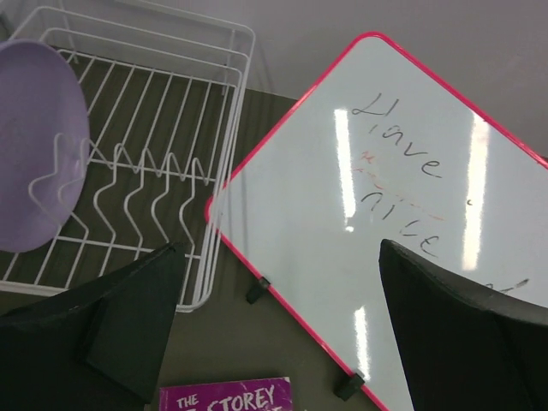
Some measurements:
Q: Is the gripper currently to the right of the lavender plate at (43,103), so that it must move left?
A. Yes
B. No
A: A
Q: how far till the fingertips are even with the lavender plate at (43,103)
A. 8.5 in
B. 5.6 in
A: A
